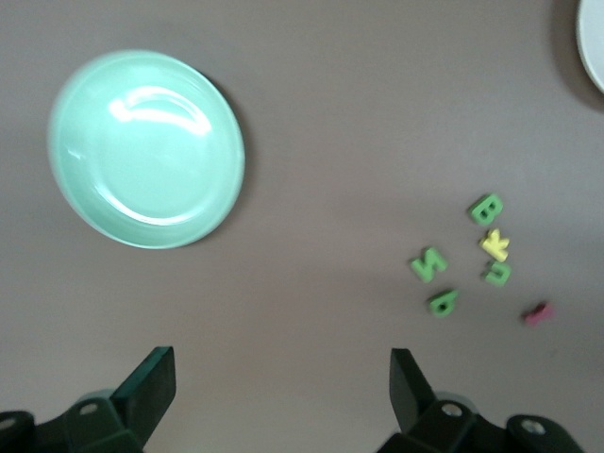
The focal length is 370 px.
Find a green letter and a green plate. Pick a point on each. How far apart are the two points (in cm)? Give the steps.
Green letter: at (432, 261), depth ≈ 41.7 cm
Green plate: at (145, 143), depth ≈ 39.3 cm
Gap across the image ≈ 34.3 cm
Depth gap = 41.7 - 39.3 = 2.4 cm
Total distance = sqrt(gap across the image^2 + depth gap^2) = sqrt(34.3^2 + 2.4^2) = 34.4 cm
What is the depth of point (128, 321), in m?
0.442
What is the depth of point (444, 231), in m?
0.414
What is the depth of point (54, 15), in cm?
37.0
